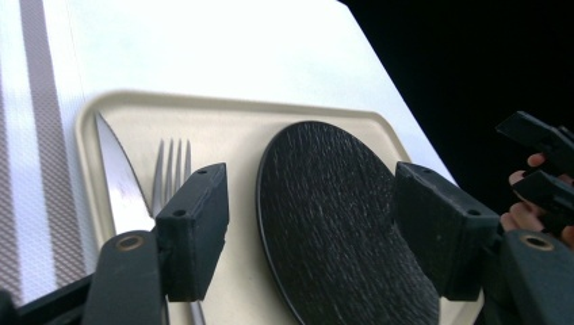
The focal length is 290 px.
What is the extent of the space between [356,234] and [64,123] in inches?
9.02

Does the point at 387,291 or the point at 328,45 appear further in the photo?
the point at 328,45

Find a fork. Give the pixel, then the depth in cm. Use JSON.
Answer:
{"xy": [169, 168], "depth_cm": 19.2}

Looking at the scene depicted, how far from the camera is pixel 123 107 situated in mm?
190

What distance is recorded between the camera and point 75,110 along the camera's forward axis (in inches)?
6.78

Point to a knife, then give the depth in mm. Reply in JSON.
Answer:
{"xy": [119, 179], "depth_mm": 169}

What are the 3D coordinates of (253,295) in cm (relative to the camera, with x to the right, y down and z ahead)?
(-2.1, 8.4, 18.6)

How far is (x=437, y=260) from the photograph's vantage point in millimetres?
75

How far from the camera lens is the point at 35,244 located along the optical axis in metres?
0.133

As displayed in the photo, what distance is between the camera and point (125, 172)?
0.567ft

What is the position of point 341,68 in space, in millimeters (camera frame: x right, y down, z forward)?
(87, -149, 463)

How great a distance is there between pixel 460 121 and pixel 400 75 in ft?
0.835

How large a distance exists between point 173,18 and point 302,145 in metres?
0.167

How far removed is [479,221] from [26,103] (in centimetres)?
21.3

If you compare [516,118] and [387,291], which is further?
[516,118]

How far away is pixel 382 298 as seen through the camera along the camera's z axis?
0.239 metres

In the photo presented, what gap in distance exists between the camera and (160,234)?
68mm

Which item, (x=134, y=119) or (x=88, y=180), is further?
(x=134, y=119)

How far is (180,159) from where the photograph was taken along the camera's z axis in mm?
200
